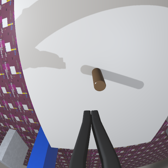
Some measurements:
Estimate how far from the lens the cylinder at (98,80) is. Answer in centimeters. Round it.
23 centimeters.
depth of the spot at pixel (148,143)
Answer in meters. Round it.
1.96 meters.
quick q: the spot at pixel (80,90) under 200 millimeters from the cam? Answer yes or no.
No.
